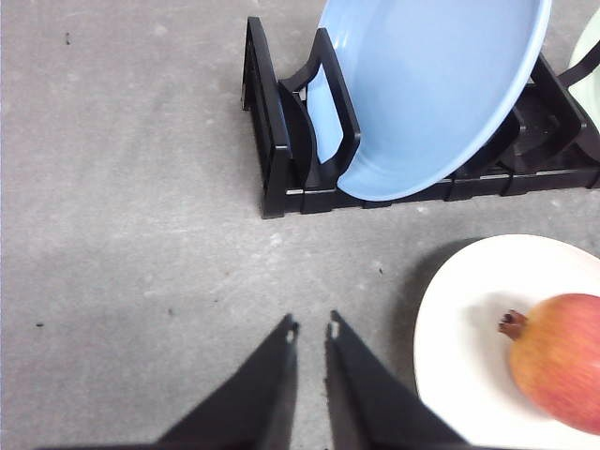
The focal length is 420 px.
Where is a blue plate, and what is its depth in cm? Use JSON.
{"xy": [436, 70], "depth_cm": 27.3}
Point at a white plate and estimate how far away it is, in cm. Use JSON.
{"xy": [501, 274], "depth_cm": 32.6}
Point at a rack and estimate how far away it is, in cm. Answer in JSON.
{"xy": [545, 147], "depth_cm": 35.7}
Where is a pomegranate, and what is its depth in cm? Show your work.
Location: (555, 349)
Edge pixels: (549, 299), (549, 413)
Span in pixels = 413 - 299 = 114 px
Actual span: about 6.4 cm
Depth = focal length * actual span / span in pixels = 420 * 6.4 / 114 = 23.6 cm
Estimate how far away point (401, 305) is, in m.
0.303
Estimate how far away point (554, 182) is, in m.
0.374
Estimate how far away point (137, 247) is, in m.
0.287
